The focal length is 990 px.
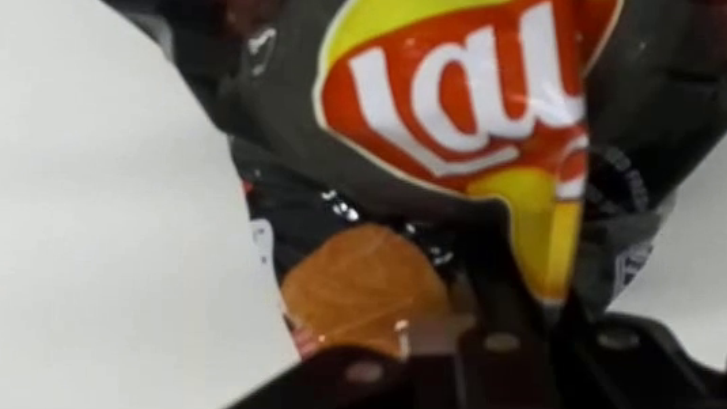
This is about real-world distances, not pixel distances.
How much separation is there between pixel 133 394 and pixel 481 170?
206mm

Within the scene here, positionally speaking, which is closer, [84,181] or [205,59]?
[205,59]

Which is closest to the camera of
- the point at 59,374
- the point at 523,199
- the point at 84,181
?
the point at 523,199

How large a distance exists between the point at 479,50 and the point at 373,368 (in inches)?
1.80

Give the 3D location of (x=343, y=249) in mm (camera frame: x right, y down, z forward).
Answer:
(-3, 7, 157)

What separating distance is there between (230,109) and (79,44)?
61 mm

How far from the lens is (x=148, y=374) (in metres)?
0.304

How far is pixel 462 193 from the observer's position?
14.6cm

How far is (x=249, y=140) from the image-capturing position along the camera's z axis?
0.505ft

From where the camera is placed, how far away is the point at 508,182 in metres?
0.142

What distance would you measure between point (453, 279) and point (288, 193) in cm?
3.0

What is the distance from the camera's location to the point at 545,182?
0.139 metres

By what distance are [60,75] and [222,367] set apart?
0.416 feet

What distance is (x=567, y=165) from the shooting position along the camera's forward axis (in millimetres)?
136

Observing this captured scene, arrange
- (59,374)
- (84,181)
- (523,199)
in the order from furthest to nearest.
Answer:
(59,374), (84,181), (523,199)

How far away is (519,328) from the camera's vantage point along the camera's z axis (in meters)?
0.126

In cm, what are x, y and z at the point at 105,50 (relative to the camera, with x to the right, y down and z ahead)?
(-5.2, -3.1, 19.8)

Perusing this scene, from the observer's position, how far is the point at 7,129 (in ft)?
0.703

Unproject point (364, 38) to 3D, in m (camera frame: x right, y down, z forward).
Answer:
(0.000, -0.023, 0.137)

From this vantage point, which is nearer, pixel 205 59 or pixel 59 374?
pixel 205 59

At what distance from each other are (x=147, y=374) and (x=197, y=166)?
101 millimetres

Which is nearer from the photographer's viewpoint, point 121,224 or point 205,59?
point 205,59

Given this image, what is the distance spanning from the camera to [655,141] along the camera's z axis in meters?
0.153
